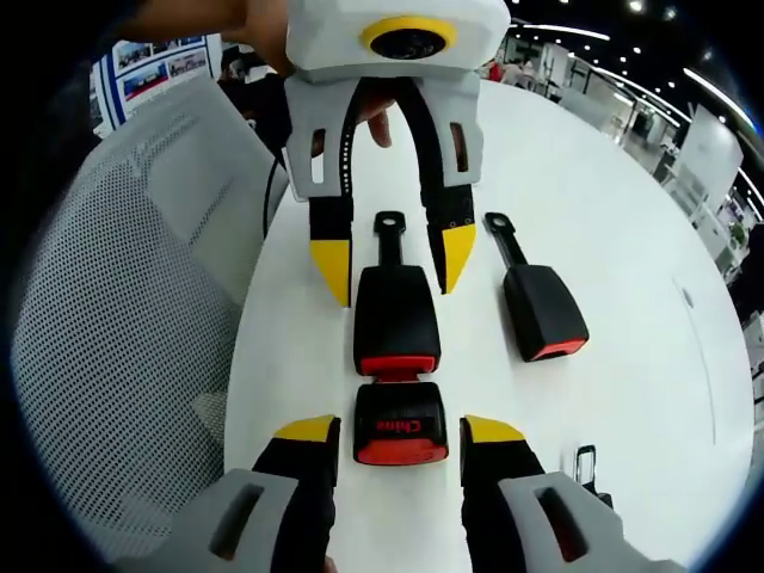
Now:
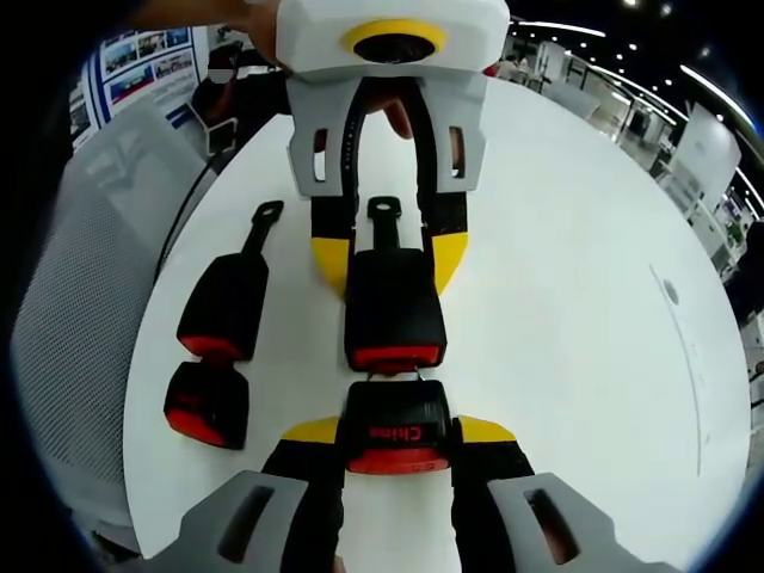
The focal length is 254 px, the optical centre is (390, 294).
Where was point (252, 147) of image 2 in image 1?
hidden
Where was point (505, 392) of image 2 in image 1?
[602, 373]
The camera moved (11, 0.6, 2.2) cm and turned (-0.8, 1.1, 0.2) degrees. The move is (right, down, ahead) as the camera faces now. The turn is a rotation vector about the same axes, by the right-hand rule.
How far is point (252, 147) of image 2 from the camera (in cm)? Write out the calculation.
Same point in image 1: hidden, so can't triangulate
Depth ≈ 32.0 cm
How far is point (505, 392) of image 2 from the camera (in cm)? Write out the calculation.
Same point in image 1: (602, 373)
Lens distortion: too large to triangulate
Depth ≈ 13.7 cm
